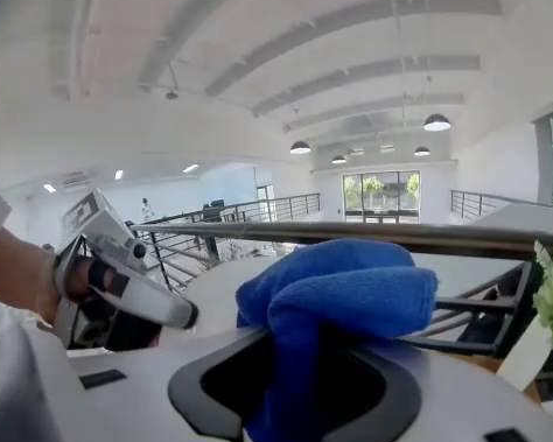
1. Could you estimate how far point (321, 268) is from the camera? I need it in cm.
Somewhere near 10 centimeters.
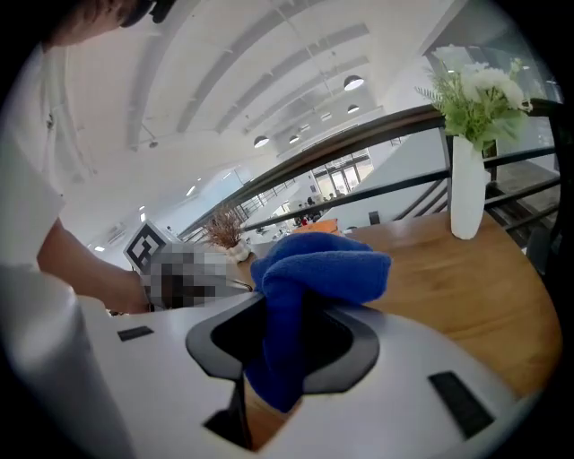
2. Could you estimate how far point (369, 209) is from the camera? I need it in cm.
Somewhere near 183 centimeters.
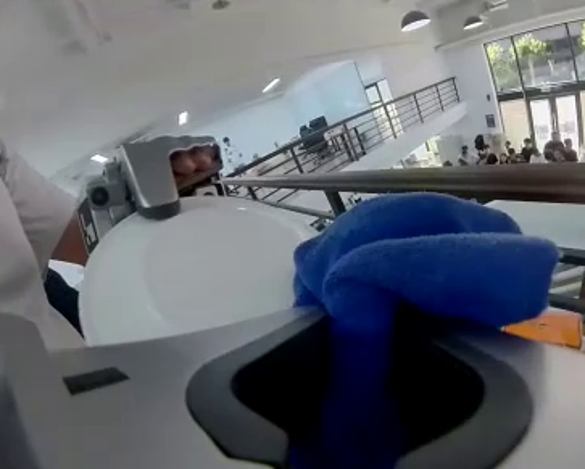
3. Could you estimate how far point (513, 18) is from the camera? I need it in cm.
Somewhere near 267 centimeters.
